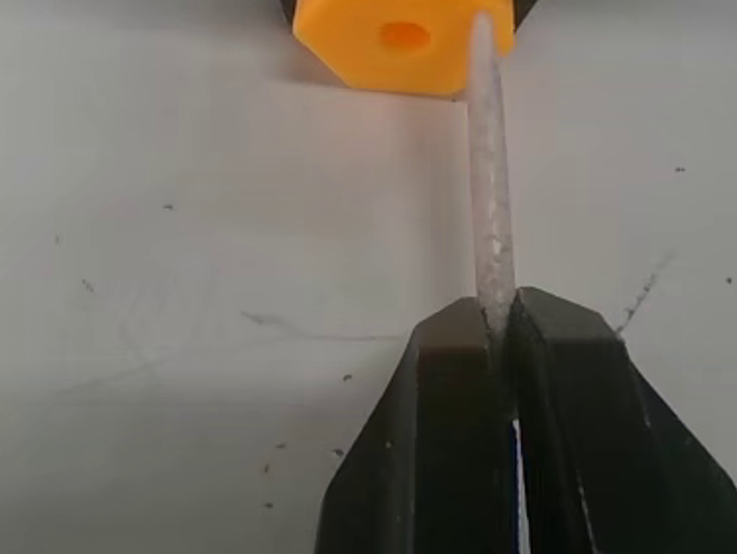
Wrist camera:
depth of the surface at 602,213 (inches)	4.8
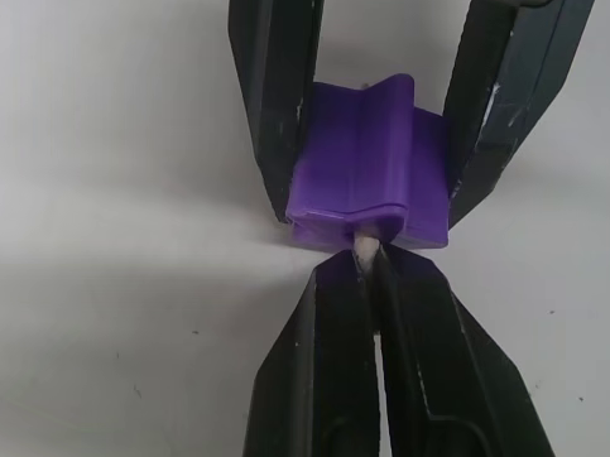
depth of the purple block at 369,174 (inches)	3.5
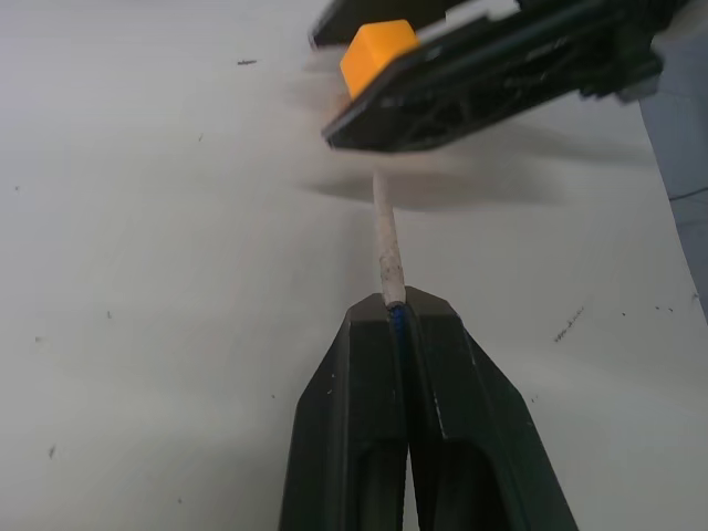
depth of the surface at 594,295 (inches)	5.2
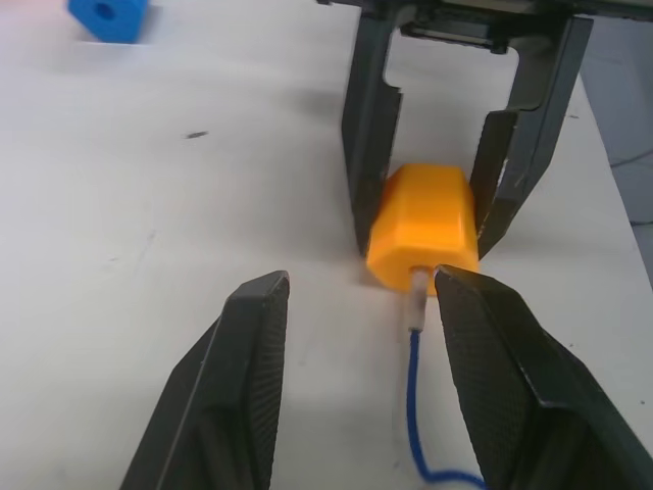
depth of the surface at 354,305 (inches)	4.8
